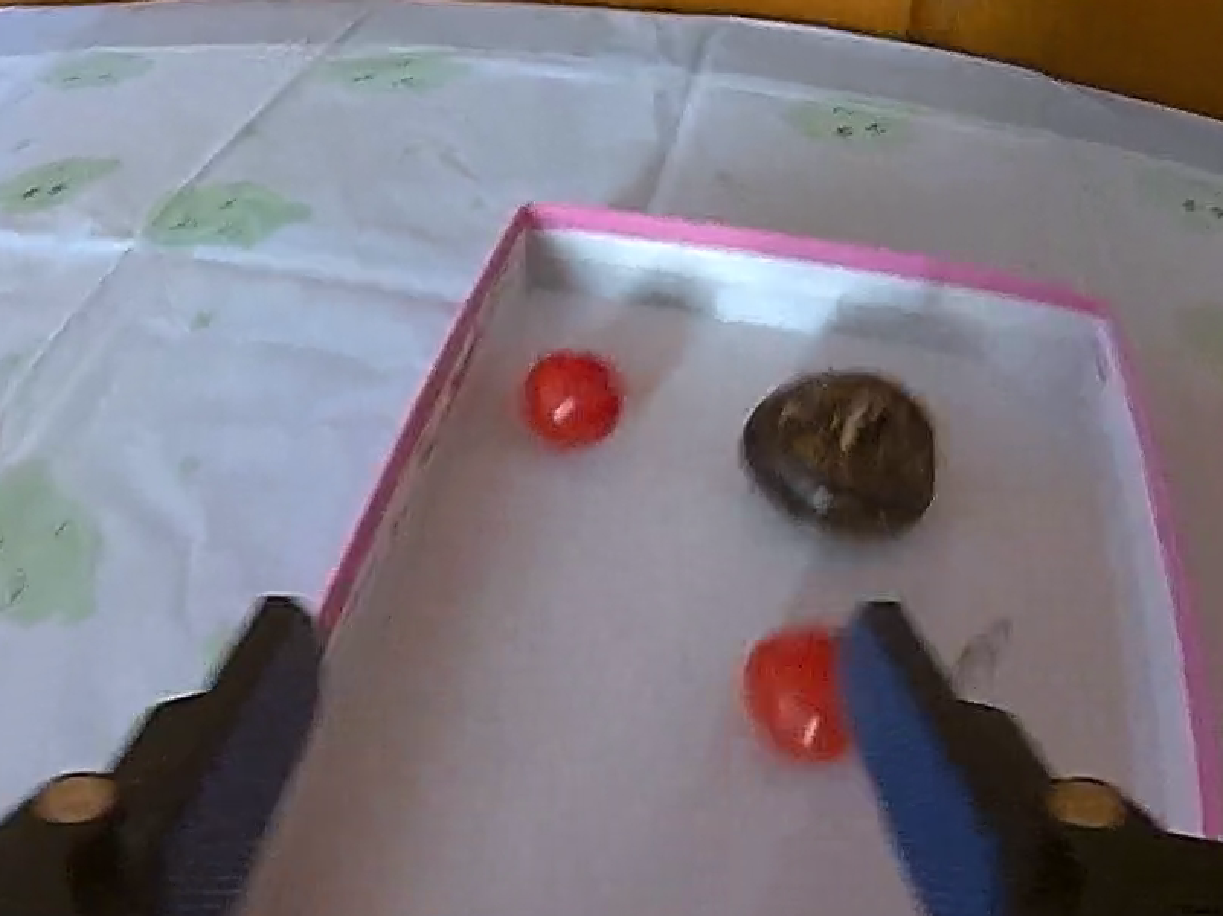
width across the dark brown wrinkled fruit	0.05 meters
